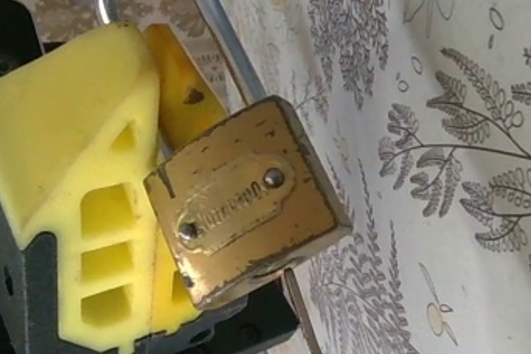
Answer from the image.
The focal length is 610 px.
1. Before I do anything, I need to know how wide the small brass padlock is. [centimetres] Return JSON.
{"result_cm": 2.9}
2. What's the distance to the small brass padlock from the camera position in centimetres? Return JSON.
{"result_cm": 9.8}
